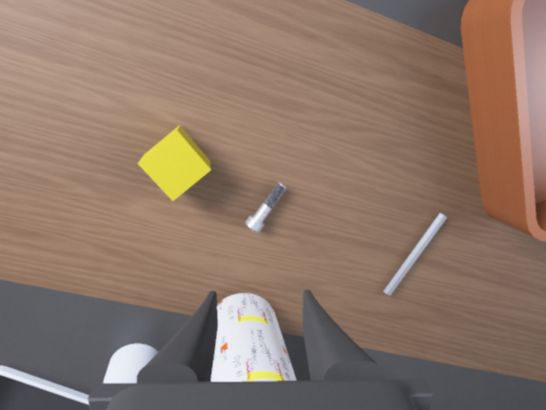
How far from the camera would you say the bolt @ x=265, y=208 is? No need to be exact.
0.28 m
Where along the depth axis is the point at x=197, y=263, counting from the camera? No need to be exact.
0.29 m
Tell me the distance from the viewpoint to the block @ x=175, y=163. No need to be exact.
0.24 m
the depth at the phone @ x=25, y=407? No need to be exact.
0.30 m
